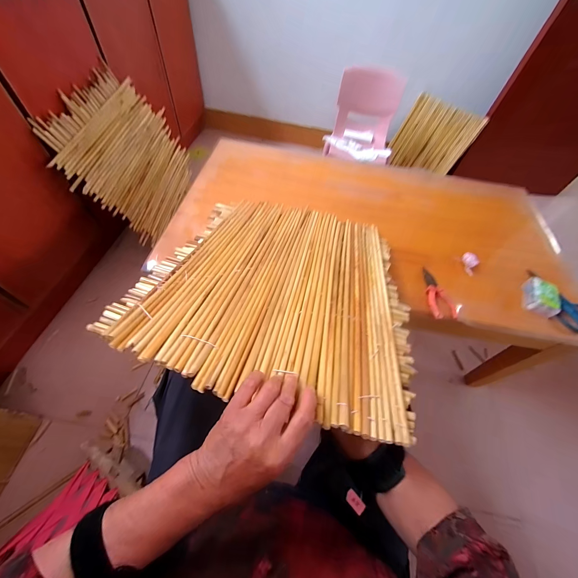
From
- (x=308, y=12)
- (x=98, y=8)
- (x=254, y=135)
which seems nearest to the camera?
(x=98, y=8)

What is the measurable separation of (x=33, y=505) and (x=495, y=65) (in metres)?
2.21

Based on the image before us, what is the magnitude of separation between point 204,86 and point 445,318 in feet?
5.78

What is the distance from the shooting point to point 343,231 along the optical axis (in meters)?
0.64

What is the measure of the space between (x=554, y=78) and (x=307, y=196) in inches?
48.13

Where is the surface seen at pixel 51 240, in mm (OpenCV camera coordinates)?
(-782, -159, 851)

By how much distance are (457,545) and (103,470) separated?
0.61 metres

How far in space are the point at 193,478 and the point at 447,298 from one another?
1.883 feet

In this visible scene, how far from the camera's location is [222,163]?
2.611 feet

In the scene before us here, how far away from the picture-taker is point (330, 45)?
1373 millimetres

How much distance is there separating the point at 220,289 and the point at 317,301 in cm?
15.9

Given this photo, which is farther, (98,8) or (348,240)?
(98,8)

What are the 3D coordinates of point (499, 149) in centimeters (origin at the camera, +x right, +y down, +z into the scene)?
(105.7, -69.9, 129.8)

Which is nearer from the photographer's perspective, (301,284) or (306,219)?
(301,284)

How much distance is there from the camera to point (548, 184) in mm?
1451

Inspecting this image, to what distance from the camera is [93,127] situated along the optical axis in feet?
2.73

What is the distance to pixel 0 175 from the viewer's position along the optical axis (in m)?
0.67

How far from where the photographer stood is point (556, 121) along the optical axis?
1.18 meters

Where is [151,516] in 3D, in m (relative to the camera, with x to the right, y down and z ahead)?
(-0.112, 0.186, 0.211)

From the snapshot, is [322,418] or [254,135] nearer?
[322,418]

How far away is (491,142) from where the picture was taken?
1.26 m

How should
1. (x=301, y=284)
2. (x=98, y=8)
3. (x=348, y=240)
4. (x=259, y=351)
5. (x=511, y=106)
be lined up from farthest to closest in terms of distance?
(x=511, y=106) → (x=98, y=8) → (x=348, y=240) → (x=301, y=284) → (x=259, y=351)

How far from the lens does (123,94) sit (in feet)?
2.98
